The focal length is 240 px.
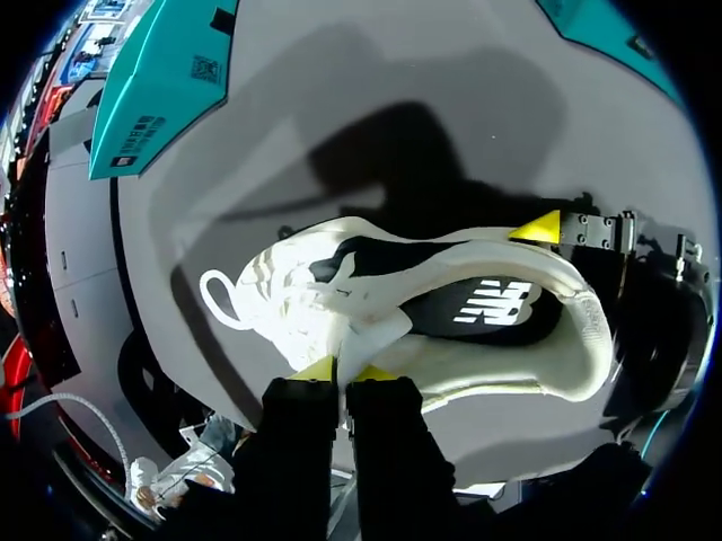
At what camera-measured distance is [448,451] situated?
235mm

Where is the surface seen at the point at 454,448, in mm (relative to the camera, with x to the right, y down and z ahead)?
(135, 238, 230)

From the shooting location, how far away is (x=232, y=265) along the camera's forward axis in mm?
276

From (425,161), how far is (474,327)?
0.13 meters

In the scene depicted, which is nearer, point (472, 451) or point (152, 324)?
point (472, 451)

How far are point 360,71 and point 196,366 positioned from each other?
59.9 cm

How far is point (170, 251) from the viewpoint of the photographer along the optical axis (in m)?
0.34

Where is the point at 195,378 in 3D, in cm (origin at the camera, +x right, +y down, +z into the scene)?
(-38.7, 26.8, 45.2)

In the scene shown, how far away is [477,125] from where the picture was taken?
14.2 centimetres

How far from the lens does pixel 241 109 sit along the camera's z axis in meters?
0.21

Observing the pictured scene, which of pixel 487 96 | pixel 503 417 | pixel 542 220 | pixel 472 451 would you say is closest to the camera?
pixel 542 220

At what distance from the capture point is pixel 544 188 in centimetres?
13.5

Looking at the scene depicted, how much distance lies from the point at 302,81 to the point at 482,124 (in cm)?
17.3

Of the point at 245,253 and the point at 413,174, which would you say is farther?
the point at 245,253

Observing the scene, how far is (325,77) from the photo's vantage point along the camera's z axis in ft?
0.56

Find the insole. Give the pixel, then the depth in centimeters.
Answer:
(486,310), 13.3 centimeters

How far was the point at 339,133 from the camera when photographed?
0.609ft

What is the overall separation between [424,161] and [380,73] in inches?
3.65
